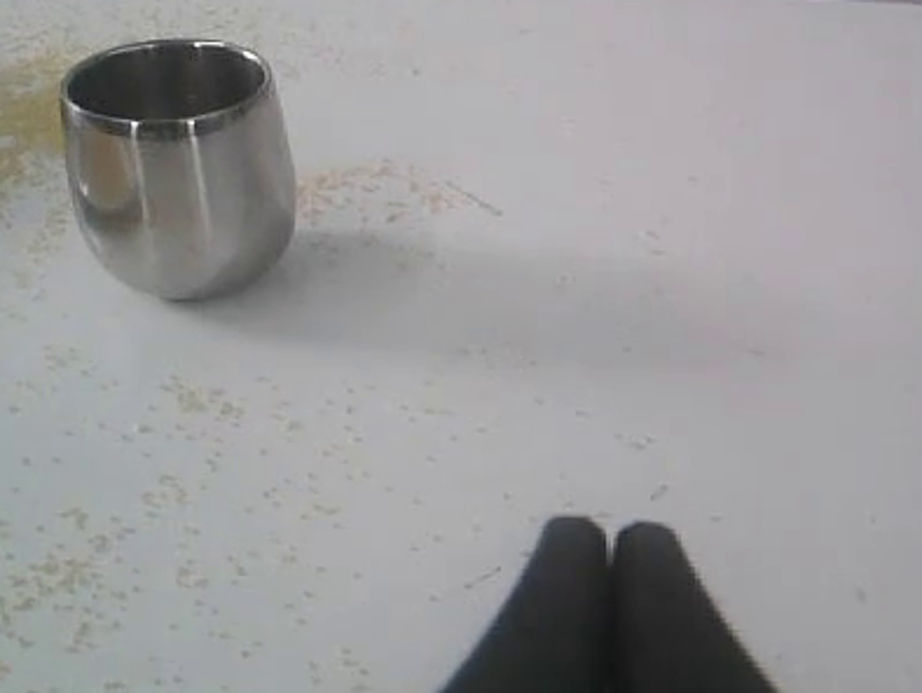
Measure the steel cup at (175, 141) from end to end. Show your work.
Real size ≈ 9.6 cm
Endpoints: (161, 41), (199, 300)
Apparent size = √((199 − 161)² + (300 − 41)²) = 262 px
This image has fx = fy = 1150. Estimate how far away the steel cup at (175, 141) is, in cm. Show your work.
Depth = focal length × real size / apparent size = 1150 × 9.6 / 262 = 42.1 cm
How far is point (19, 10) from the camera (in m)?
0.64
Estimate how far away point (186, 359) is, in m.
0.41
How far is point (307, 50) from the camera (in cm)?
61.9
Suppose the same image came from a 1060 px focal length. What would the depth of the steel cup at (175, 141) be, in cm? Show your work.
Depth = focal length × real size / apparent size = 1060 × 9.6 / 262 = 38.8 cm
